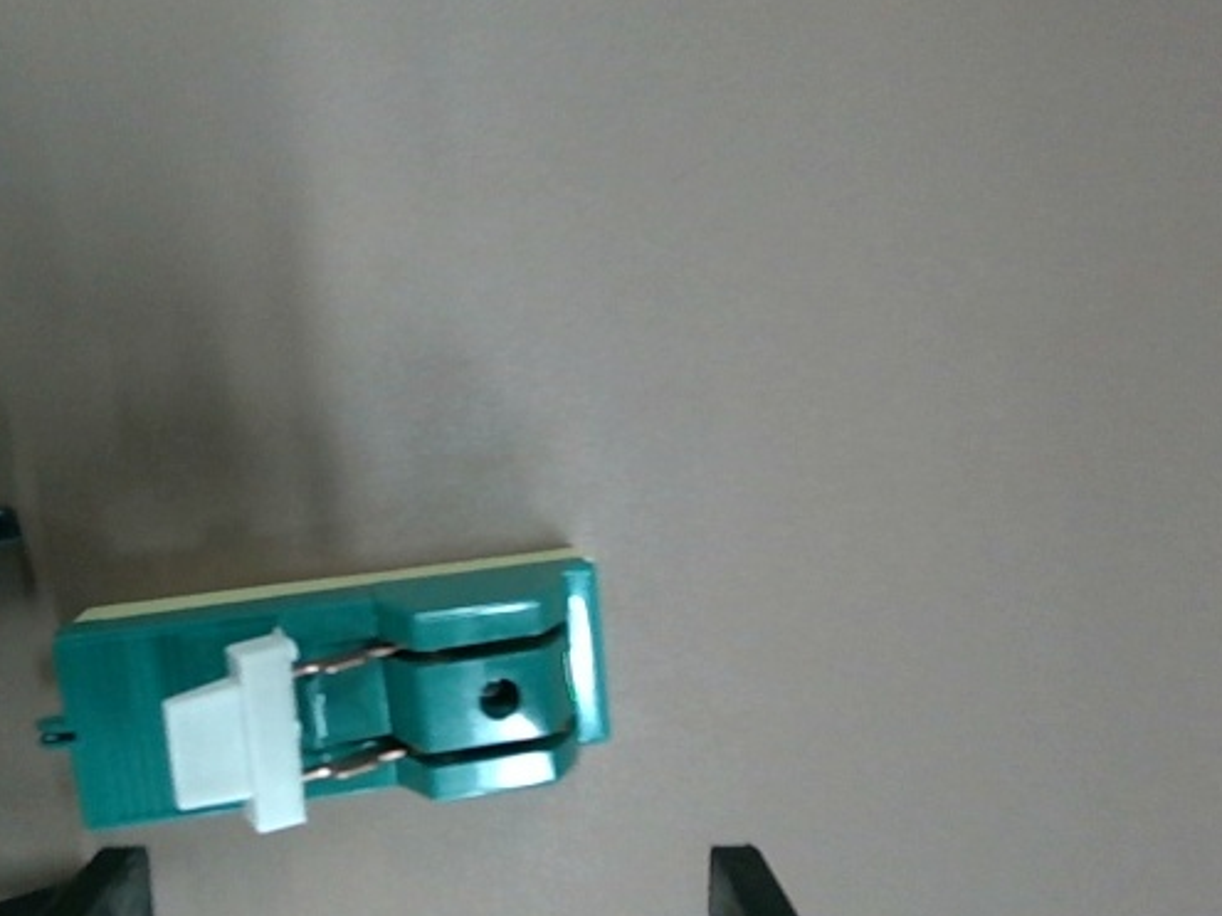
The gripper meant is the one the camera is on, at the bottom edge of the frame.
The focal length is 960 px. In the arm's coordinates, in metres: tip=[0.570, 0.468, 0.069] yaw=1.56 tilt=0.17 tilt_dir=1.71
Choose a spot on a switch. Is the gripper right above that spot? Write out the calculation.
Switch: pixel (334, 695)
Spot straight below the gripper: (408, 801)
Offset right in the image ≈ -0.014 m
Offset up in the image ≈ 0.022 m
Image right, in the arm's axes = (cos(yaw), sin(yaw)) = (cos(1.56), sin(1.56)) = (0.011, 1.000)
Image up, in the arm's axes = (-sin(yaw), cos(yaw)) = (-1.000, 0.011)
Move = offset right × image right + offset up × image up = -0.014 × (0.011, 1.000) + 0.022 × (-1.000, 0.011) = (-0.022, -0.014) m
Goal = tip + move = (0.570, 0.468) + (-0.022, -0.014) = (0.548, 0.454) m
Length of the move = √((-0.022)² + (-0.014)²) = 0.026 m
Lined up (within 0.02 m)? 0.026 ≥ 0.02, so no
